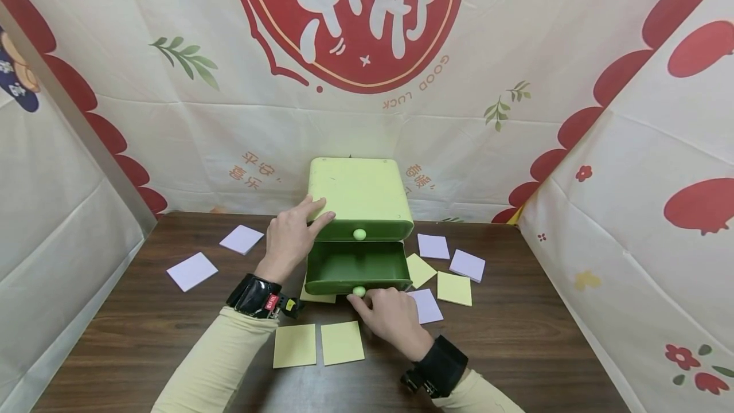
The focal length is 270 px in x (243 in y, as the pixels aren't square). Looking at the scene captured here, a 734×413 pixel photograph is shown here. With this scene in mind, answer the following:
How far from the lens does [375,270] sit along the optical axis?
561mm

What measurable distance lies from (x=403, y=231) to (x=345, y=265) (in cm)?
15.1

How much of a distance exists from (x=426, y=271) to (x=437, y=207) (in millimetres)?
200

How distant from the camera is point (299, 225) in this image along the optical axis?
423 millimetres

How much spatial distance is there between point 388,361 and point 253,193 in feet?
1.67

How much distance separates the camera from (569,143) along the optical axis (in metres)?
0.59

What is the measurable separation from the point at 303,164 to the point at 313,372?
1.506 feet

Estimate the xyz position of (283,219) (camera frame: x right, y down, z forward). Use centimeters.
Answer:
(-11.5, 2.2, 42.9)

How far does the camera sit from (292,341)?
0.52 meters

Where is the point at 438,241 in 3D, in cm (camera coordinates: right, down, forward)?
(22.0, 10.4, 72.8)

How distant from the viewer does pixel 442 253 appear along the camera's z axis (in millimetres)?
696

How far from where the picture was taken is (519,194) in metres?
0.73

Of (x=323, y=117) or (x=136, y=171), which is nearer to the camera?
(x=323, y=117)

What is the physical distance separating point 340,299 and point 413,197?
343mm

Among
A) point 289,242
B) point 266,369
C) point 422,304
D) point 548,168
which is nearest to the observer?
point 289,242

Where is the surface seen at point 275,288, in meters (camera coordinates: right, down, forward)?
(-0.113, 0.127, 0.381)

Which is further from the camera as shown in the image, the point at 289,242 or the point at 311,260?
the point at 311,260

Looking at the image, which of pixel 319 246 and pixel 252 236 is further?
pixel 252 236

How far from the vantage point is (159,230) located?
679 millimetres

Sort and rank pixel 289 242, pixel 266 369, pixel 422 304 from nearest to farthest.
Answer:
pixel 289 242
pixel 266 369
pixel 422 304

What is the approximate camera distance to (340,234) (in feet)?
1.66

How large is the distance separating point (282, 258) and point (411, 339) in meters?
0.23

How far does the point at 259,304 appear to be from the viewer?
0.36m
